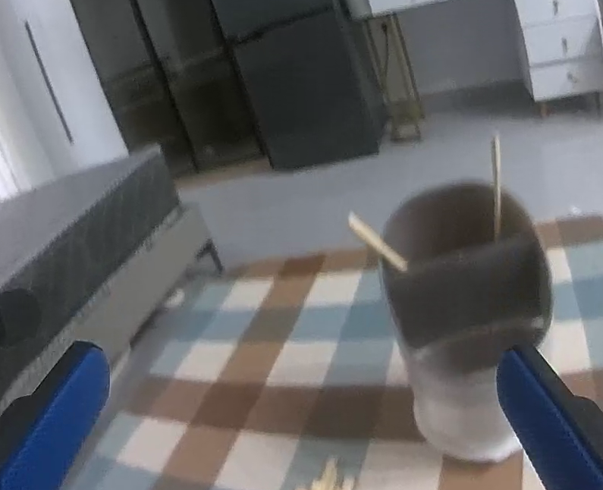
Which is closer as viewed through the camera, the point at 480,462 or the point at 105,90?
the point at 480,462

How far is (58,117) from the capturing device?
2.414 m

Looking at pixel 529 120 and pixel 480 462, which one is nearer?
pixel 480 462

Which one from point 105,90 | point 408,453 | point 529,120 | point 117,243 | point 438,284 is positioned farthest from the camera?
point 105,90

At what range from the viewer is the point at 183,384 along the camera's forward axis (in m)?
0.502

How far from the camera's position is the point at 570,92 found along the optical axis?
1.602 meters

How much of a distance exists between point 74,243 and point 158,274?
0.879ft

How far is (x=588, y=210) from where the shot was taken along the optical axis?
1.102 m

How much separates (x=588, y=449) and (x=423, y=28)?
7.705ft

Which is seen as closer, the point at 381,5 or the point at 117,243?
the point at 117,243

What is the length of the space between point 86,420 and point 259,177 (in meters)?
2.096

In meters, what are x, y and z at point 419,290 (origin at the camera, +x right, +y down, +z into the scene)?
(0.079, 0.031, 0.307)

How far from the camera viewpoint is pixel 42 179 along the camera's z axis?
2581mm

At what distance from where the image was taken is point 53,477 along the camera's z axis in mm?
81

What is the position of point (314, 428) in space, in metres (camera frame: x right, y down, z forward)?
(0.011, 0.164, 0.397)

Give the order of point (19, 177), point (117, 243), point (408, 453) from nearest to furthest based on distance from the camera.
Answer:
point (408, 453)
point (117, 243)
point (19, 177)

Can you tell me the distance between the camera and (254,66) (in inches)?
72.30

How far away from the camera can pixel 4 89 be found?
7.569 feet

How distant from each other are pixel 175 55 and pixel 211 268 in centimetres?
112.5

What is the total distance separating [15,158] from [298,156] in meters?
1.763

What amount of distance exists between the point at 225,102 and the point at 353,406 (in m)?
1.904

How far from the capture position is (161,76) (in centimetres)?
209.5

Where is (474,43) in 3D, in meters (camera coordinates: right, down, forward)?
(0.852, -0.976, 2.037)
